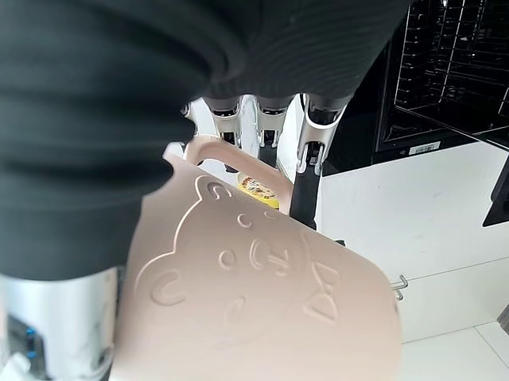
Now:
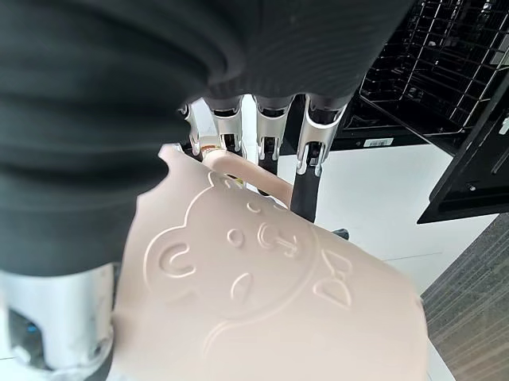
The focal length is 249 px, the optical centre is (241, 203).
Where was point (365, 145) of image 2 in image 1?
[410, 153]
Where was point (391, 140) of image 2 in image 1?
[438, 143]
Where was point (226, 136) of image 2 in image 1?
on the gripper
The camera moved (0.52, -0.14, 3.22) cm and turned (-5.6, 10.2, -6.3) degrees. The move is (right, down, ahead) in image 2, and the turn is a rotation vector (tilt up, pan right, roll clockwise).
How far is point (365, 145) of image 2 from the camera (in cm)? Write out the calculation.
In image 1: (410, 153)
Lens distortion: small
Without the rotation = (410, 153) rotated by (5.6, -10.2, 6.3) degrees = (359, 149)
Shift in x = 359 - 365 = -6 px, too small to triangulate
Depth ≈ 51.3 cm
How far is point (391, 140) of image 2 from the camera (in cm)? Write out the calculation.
In image 1: (438, 143)
Lens distortion: small
Without the rotation = (438, 143) rotated by (5.6, -10.2, 6.3) degrees = (384, 143)
Shift in x = 384 - 391 = -7 px, too small to triangulate
Depth ≈ 51.5 cm
